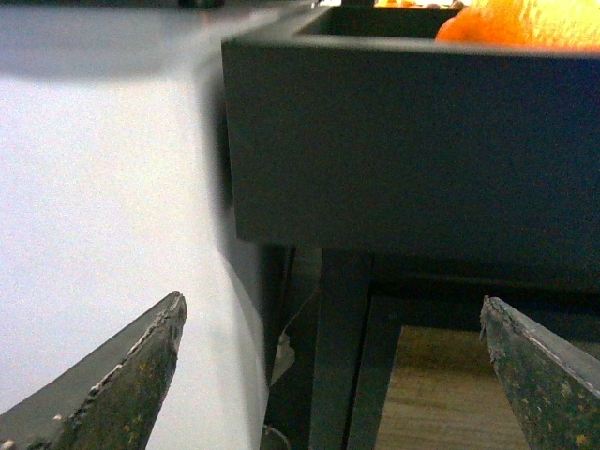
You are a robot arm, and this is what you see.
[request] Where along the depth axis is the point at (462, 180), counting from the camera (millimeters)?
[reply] 188 millimeters
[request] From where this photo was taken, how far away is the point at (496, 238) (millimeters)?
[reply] 203 millimeters
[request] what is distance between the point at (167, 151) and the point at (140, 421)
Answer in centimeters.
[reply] 13.4 centimeters
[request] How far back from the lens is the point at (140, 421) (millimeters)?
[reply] 79 millimeters
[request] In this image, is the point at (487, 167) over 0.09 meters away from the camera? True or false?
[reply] True
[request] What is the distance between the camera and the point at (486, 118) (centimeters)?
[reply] 17.2 centimeters
